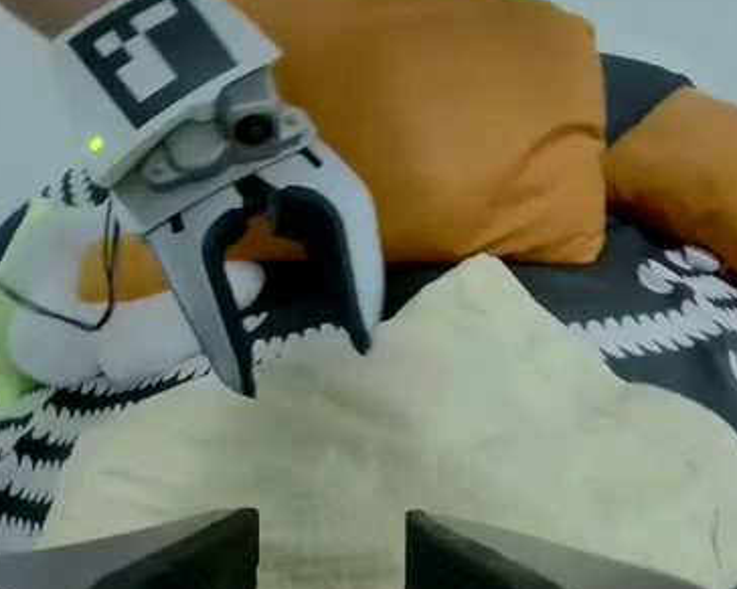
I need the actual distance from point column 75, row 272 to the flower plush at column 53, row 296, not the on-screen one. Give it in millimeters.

Approx. 42 millimeters

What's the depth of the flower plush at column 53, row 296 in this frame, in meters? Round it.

Approx. 0.25 meters

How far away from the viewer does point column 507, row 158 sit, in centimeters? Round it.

Approx. 29 centimeters

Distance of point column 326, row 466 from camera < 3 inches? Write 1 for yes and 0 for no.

0

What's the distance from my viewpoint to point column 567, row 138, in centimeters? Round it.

Approx. 29 centimeters

